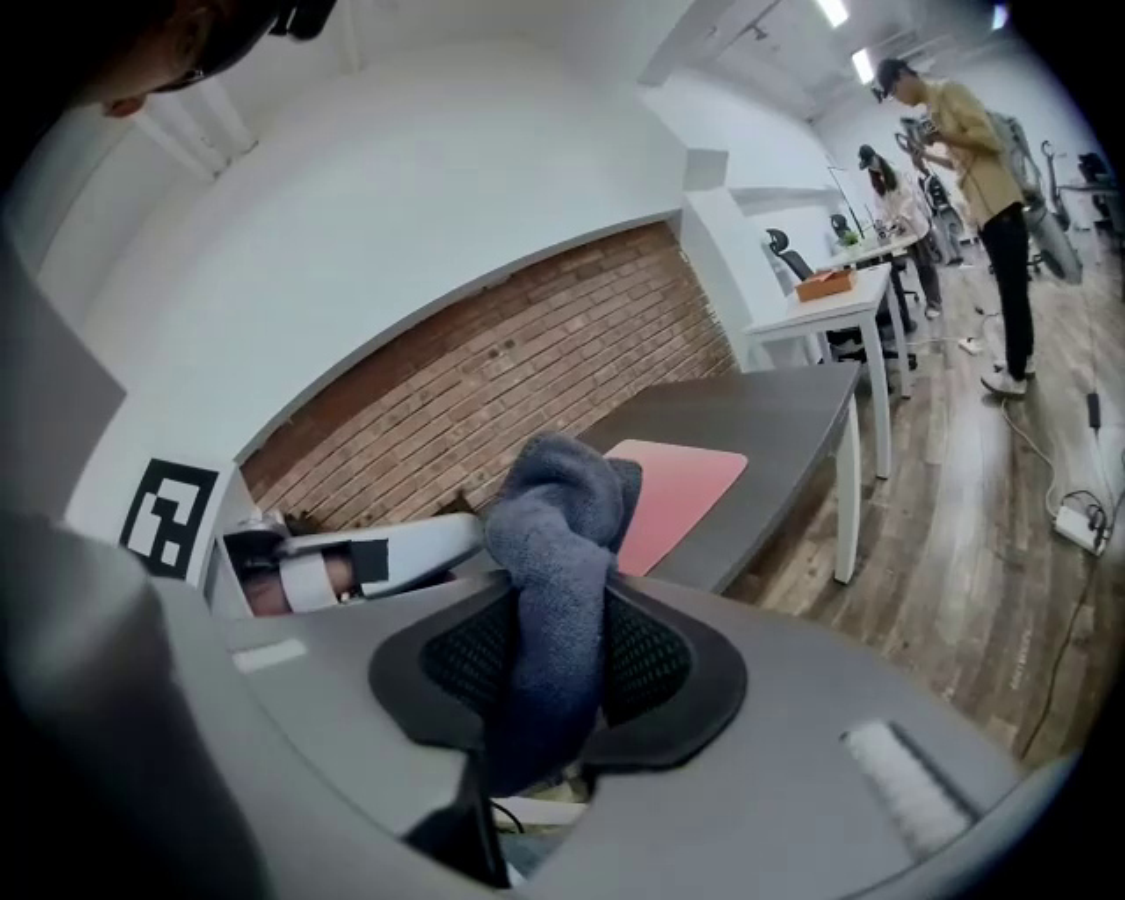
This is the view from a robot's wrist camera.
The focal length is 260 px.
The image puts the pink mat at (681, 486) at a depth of 439 mm.
